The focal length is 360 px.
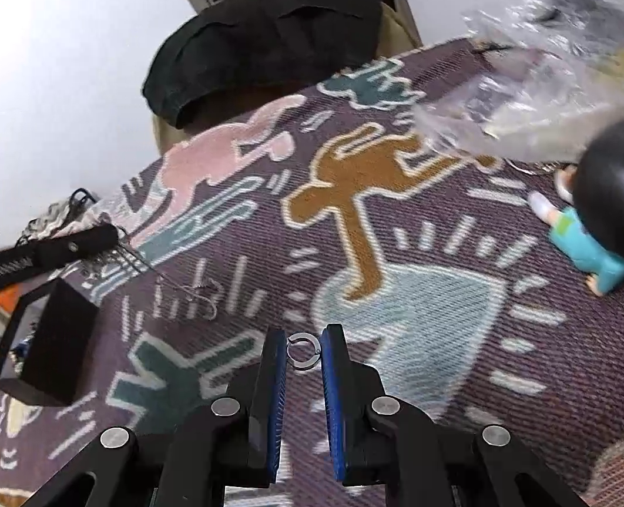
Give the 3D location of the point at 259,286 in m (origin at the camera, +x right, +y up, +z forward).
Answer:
(-0.038, -0.024, 0.263)

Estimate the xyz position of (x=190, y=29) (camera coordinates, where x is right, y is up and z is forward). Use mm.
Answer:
(-236, 438, 580)

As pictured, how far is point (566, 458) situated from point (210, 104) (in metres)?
0.666

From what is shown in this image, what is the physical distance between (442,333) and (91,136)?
1.919m

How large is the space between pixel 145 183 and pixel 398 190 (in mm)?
356

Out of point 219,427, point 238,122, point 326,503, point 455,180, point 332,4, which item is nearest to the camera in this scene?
point 219,427

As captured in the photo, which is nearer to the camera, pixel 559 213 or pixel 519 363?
pixel 519 363

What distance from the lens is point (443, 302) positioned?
193mm

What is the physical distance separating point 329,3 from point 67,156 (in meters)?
1.709

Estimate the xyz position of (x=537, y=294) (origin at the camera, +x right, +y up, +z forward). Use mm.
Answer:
(123, -23, 169)

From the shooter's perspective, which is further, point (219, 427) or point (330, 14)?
point (330, 14)

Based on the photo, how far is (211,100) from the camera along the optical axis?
23.12 inches

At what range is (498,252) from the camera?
19.6 centimetres

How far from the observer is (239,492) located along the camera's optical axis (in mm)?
164

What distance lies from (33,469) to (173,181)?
38.3cm

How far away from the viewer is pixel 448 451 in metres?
0.069

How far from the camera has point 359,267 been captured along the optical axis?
0.770ft

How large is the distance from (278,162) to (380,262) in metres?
0.188

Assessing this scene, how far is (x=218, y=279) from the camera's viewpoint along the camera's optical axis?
28.5cm

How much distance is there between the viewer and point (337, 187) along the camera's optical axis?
298 mm

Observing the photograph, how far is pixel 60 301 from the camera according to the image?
290mm

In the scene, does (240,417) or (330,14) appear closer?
(240,417)

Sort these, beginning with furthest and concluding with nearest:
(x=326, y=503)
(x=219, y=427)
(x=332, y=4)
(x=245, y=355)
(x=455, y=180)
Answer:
(x=332, y=4)
(x=455, y=180)
(x=245, y=355)
(x=326, y=503)
(x=219, y=427)
